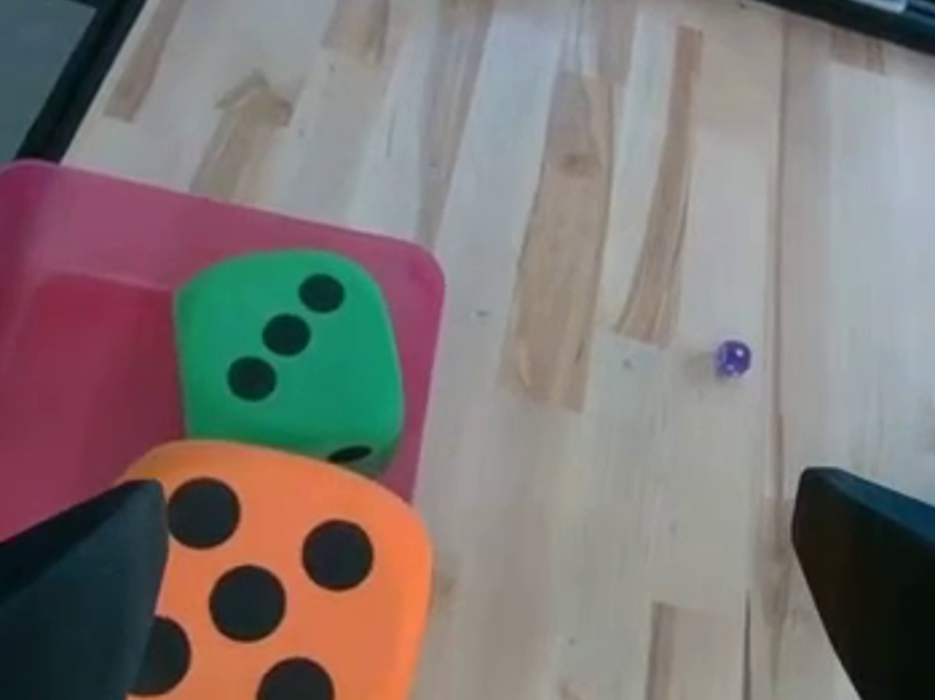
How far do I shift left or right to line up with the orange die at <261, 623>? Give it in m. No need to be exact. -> Left 0.05 m
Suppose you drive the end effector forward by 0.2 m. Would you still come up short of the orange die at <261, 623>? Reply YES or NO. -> NO
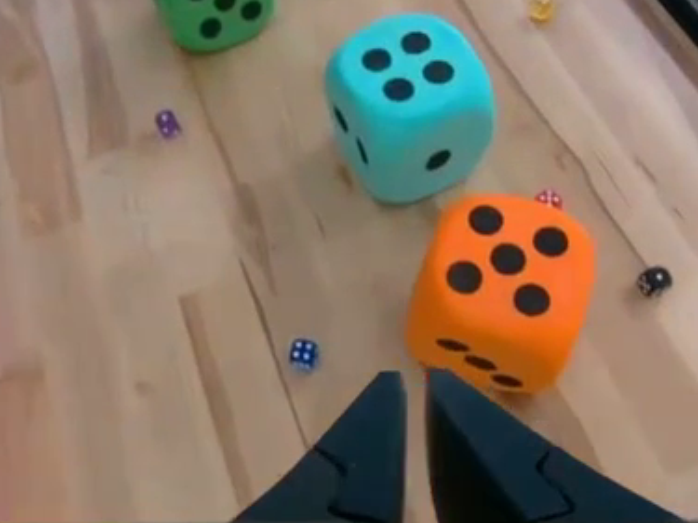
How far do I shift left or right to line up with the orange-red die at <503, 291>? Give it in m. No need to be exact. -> Right 0.05 m
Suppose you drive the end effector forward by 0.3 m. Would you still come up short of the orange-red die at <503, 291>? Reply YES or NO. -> NO
